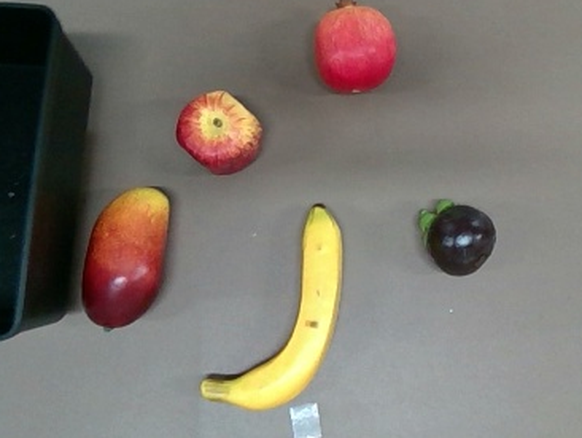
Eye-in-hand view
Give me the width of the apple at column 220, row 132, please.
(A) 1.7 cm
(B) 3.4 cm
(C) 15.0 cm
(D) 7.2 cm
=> (D) 7.2 cm
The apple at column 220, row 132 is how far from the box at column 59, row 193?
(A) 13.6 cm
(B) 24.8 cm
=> (A) 13.6 cm
